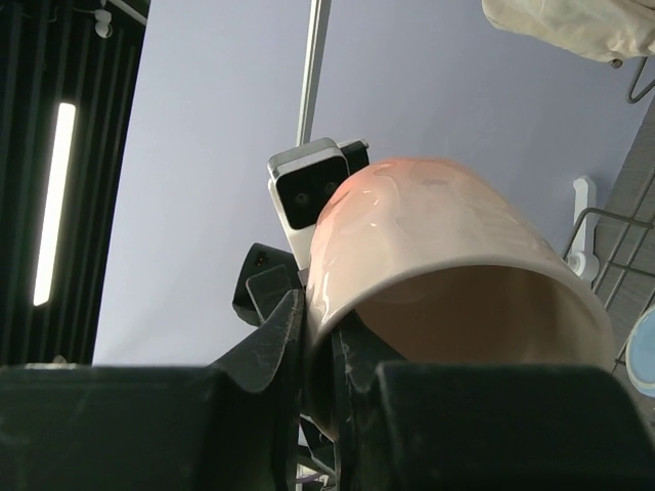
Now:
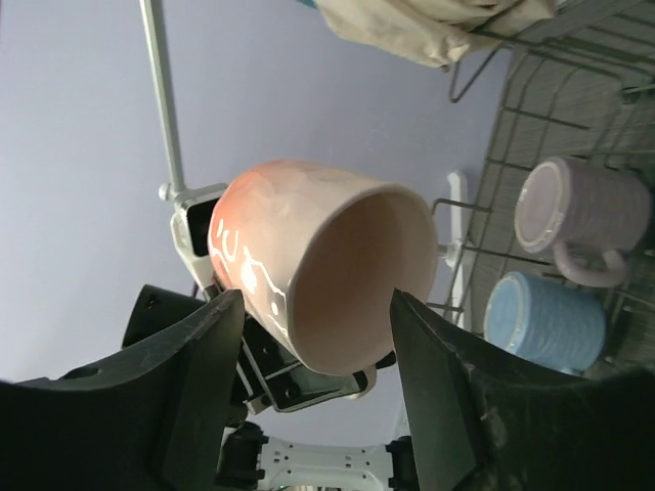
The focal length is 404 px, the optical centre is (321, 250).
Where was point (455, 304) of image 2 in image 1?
hidden
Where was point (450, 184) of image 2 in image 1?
[575, 190]
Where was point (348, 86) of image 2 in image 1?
[474, 79]
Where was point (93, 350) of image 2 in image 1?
[195, 319]
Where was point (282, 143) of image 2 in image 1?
[397, 135]
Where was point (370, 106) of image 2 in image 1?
[496, 101]
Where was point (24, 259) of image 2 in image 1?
[145, 228]
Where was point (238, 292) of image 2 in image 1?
moved
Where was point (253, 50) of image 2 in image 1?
[378, 38]
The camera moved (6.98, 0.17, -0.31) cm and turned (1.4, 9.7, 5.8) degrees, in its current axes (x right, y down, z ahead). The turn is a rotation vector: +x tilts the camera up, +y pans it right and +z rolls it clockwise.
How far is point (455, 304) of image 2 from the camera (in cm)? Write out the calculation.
Match in image 1: hidden, so can't triangulate
Estimated depth ≈ 76.1 cm
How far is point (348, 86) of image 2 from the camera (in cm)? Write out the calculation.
Match in image 1: (474, 79)
Lens distortion: small
With the camera's turn undone = (474, 79) rotated by (-1.4, -9.7, -5.8) degrees = (383, 87)
Shift in x = 383 - 348 = 35 px
Pixels from centre = 383 - 321 = 62 px
Depth = (focal length · move right - pixels from centre · move ahead) / shift = (404 · 6.98 - 62 · (-0.31)) / 35 = (2819.92 - (-19.22)) / 35 = 2839.14 / 35 = 81.1 cm
